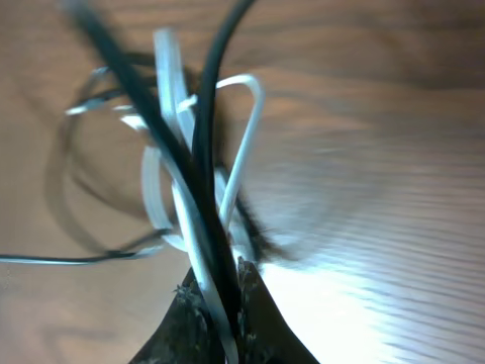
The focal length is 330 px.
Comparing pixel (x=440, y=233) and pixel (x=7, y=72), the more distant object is pixel (x=7, y=72).
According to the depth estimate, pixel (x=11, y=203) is thirty-one centimetres from the camera.
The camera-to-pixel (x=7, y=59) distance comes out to twenty-nine centimetres.
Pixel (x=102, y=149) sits twenty-five centimetres from the camera.
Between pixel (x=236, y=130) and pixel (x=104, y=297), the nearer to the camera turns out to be pixel (x=236, y=130).
